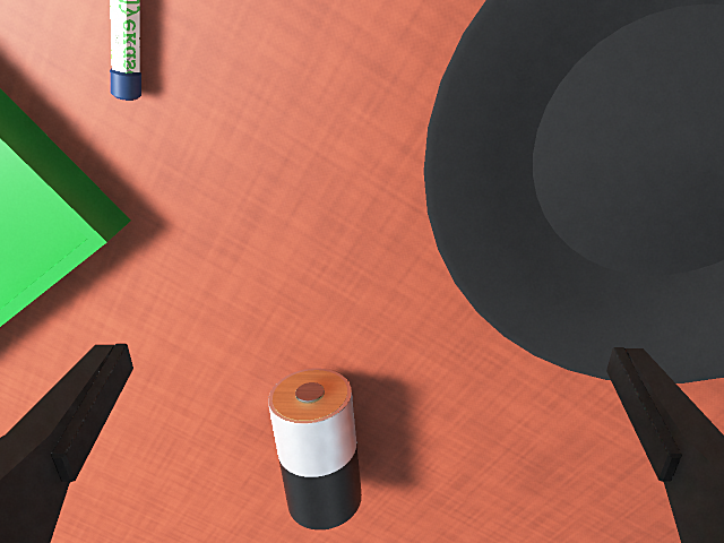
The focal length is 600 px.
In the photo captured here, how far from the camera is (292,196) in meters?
0.218

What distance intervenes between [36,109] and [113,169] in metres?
0.031

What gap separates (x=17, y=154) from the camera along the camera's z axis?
205mm

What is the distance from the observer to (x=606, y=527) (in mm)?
280

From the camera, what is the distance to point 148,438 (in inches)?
11.50

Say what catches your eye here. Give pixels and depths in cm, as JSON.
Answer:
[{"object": "battery", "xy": [317, 447], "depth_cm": 23.4}, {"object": "plate", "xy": [661, 178], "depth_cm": 19.1}]

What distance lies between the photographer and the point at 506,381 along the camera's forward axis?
246 millimetres

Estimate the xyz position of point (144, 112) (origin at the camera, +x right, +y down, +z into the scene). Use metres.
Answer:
(-0.074, -0.054, 0.211)

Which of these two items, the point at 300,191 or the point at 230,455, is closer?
the point at 300,191

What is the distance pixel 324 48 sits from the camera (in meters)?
0.191

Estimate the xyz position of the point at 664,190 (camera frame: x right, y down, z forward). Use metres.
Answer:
(0.099, -0.026, 0.193)

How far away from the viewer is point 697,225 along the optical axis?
19.7cm

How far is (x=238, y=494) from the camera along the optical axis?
0.998 feet

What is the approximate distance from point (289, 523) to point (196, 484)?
50 millimetres

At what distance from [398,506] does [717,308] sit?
6.73 inches

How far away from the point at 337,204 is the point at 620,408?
14.4 cm
